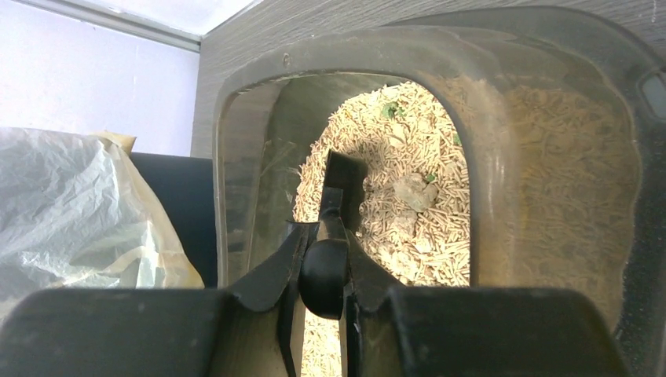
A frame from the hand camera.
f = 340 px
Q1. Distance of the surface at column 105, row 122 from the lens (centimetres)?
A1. I'd say 67.7 centimetres.

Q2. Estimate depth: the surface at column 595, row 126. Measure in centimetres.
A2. About 8.7 centimetres from the camera.

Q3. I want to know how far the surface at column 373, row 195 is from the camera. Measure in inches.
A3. It's 9.4 inches away.

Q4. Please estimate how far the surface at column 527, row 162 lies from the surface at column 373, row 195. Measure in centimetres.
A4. They're about 16.5 centimetres apart.

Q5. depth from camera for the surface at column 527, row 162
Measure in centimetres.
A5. Roughly 7.5 centimetres from the viewpoint.

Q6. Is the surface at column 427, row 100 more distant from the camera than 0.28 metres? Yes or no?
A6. no

